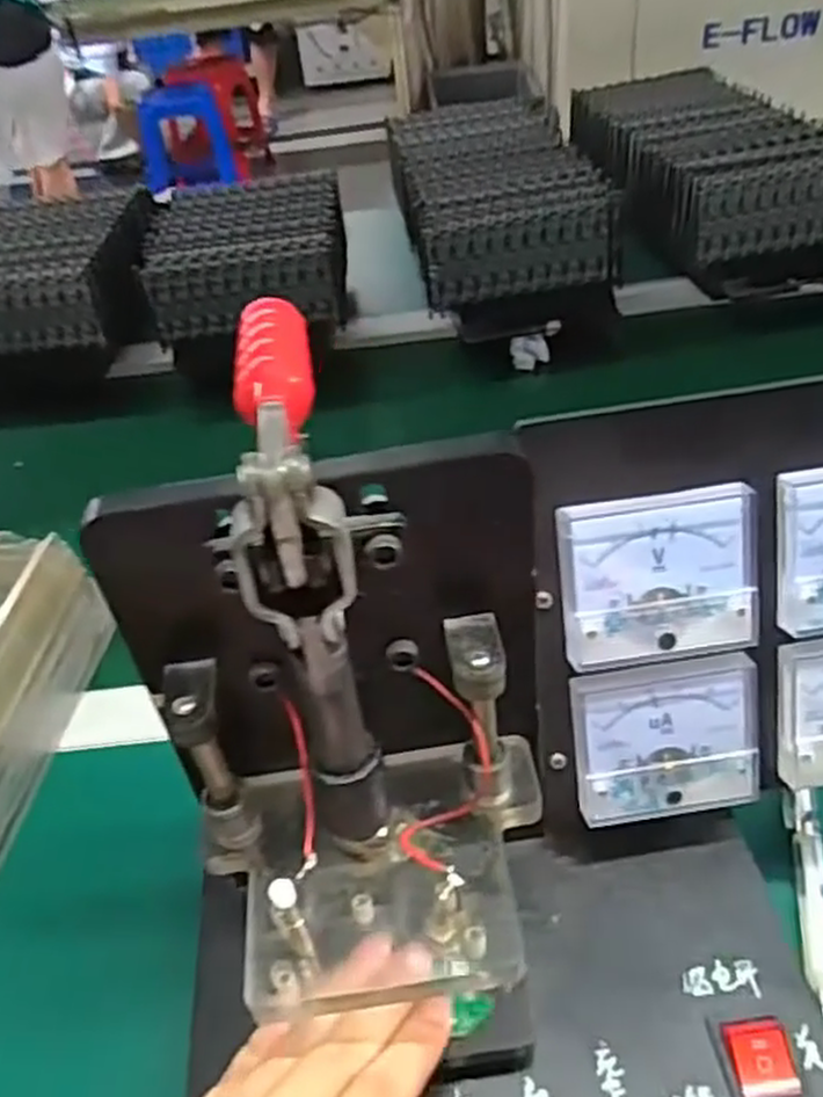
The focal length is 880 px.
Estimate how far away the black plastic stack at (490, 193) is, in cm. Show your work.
Opposite edges: (409, 237), (620, 195)
Physical size ~ 21.9 cm
Size in the image = sqrt((620 - 409)**2 + (237 - 195)**2) = 215 px
Distance = focal length * physical size / size in the image = 880 * 21.9 / 215 = 89.6 cm
